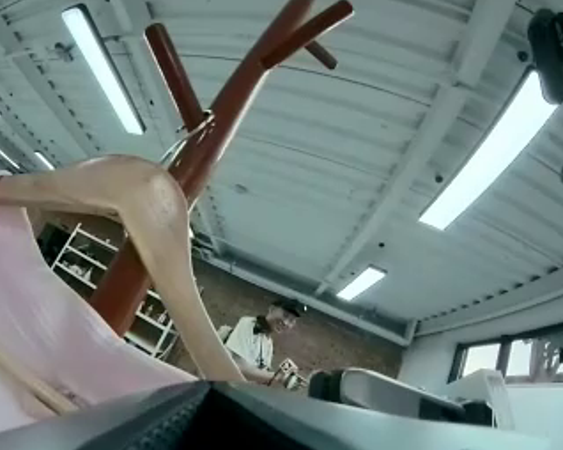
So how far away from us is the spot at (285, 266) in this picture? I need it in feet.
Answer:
The camera is 13.5ft from the spot at (285, 266).
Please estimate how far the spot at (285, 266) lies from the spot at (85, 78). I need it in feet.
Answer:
It comes to 11.6ft.
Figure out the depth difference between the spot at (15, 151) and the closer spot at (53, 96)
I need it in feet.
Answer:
By about 2.8ft.
